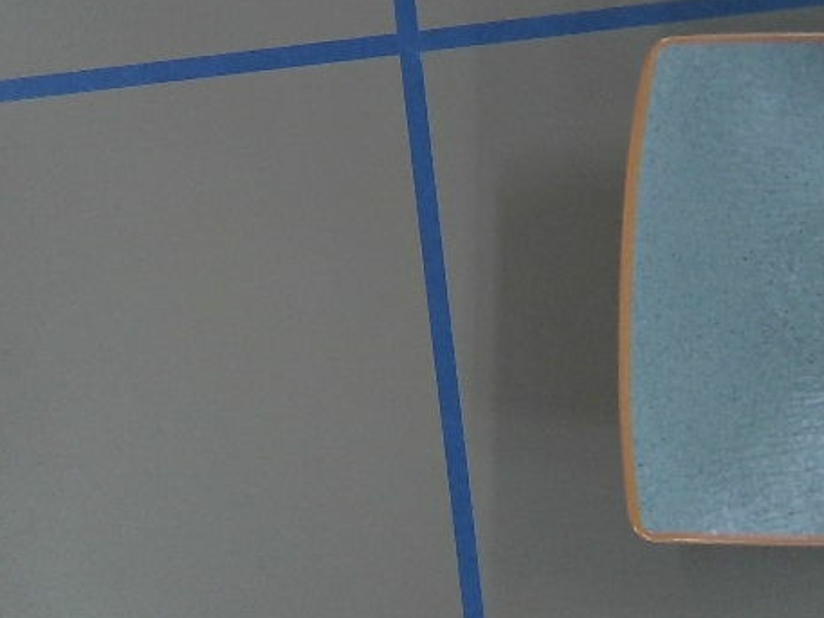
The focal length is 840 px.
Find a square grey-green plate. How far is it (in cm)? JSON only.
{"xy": [754, 269], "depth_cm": 35.5}
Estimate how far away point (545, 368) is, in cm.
40.5
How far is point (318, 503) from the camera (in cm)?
40.9
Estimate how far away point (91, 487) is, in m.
0.407
